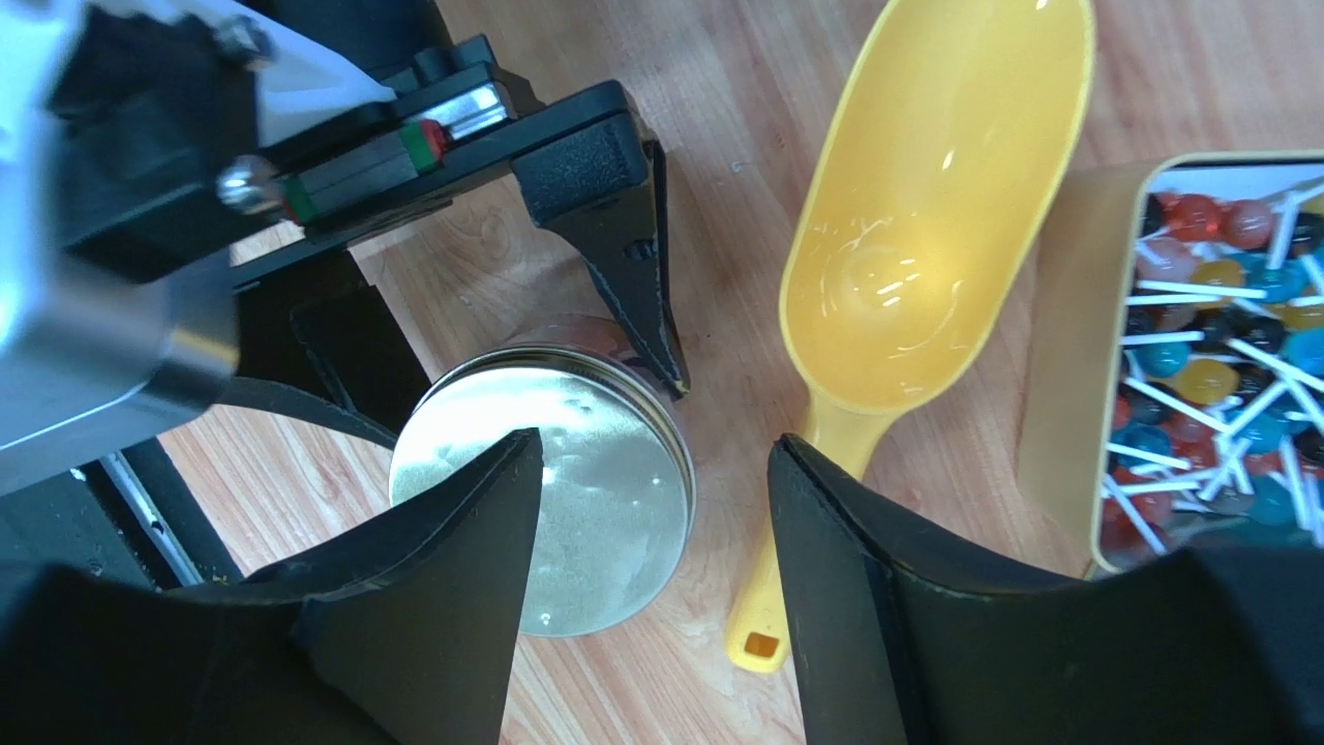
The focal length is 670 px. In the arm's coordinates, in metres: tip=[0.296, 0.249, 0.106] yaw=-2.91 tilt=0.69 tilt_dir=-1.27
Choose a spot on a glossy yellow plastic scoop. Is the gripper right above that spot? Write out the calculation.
Glossy yellow plastic scoop: at (932, 203)
Going straight down, the gripper lands at: (656, 424)
Gap right in the picture ≈ 0.077 m
Gap up in the picture ≈ 0.055 m
Picture right, in the arm's axes = (cos(yaw), sin(yaw)) = (cos(-2.91), sin(-2.91)) = (-0.973, -0.230)
Picture up, in the arm's axes = (-sin(yaw), cos(yaw)) = (0.230, -0.973)
Move = gap right × picture right + gap up × picture up = 0.077 × (-0.973, -0.230) + 0.055 × (0.230, -0.973) = (-0.062, -0.071) m
Goal = tip + move = (0.296, 0.249) + (-0.062, -0.071) = (0.234, 0.178) m
Distance to move = √((-0.062)² + (-0.071)²) = 0.094 m
Lined up (within 0.02 m)? 0.094 ≥ 0.02, so no
